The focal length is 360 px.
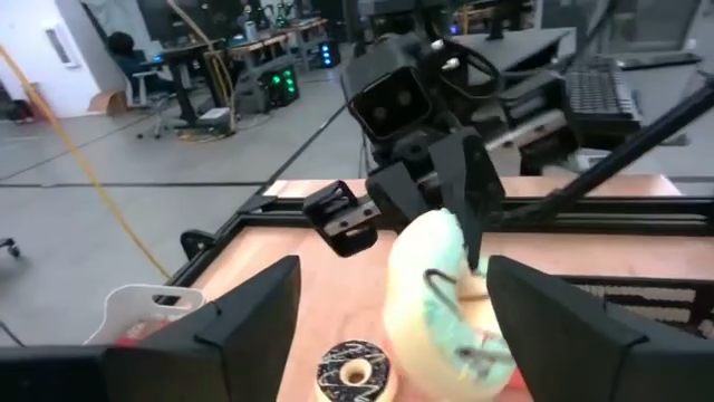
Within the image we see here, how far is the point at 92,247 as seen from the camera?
2.382 m

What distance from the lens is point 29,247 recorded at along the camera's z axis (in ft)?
8.232

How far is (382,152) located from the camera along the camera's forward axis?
0.793 feet

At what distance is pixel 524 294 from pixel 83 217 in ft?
11.534

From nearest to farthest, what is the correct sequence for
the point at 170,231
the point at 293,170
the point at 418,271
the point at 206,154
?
the point at 418,271
the point at 170,231
the point at 293,170
the point at 206,154

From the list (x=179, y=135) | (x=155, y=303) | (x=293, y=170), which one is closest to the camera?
(x=155, y=303)

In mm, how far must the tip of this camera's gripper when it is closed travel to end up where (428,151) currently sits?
120

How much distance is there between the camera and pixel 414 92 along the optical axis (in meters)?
0.221

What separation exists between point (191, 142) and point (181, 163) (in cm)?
65.6

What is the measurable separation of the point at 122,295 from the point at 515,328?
47.2cm

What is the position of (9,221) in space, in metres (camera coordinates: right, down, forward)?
(-2.865, 0.140, 2.926)

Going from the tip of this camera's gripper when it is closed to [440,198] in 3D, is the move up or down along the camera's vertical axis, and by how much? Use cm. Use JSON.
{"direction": "up", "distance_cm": 2.3}

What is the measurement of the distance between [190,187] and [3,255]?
1.272m

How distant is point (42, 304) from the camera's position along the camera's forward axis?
1.938 metres

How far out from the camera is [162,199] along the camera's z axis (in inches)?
113.44

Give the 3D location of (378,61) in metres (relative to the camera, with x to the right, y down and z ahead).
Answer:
(0.012, -0.087, 0.221)

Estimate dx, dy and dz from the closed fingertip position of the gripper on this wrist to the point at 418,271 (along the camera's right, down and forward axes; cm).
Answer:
(1.5, 0.9, 4.3)

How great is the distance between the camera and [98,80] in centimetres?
503.5

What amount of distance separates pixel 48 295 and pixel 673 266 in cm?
267.2

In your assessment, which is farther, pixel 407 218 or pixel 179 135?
pixel 179 135

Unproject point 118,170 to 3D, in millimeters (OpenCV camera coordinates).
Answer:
(-2430, -345, 3610)

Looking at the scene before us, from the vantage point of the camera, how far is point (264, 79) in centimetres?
458.2

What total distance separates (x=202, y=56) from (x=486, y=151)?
456.8cm

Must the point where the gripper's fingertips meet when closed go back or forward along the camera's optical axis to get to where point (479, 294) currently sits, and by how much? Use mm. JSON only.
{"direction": "forward", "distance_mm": 60}

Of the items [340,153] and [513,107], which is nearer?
[513,107]

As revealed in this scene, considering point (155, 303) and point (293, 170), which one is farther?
point (293, 170)

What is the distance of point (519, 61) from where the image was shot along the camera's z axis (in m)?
0.907
